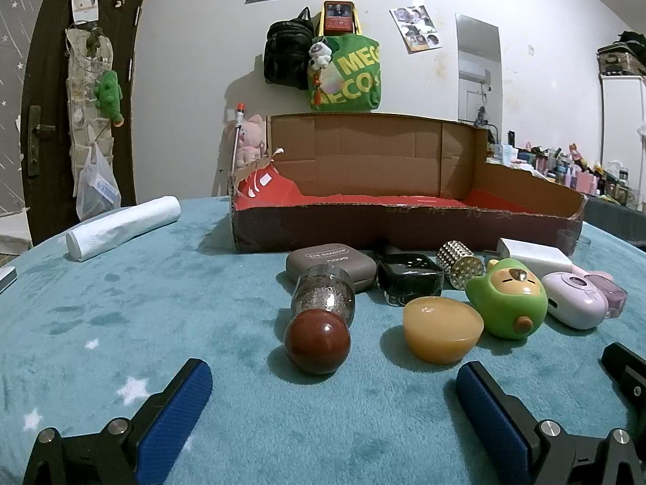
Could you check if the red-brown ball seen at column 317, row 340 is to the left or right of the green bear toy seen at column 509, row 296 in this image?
Left.
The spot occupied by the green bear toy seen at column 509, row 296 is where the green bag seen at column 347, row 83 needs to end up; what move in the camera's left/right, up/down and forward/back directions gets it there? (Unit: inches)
Right by 0.8 inches / down by 33.4 inches / back by 37.8 inches.
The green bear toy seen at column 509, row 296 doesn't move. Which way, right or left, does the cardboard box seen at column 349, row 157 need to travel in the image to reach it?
Right.
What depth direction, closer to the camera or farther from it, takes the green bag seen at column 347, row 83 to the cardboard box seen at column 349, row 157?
Closer.
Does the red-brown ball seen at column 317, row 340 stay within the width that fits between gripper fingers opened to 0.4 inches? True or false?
False.
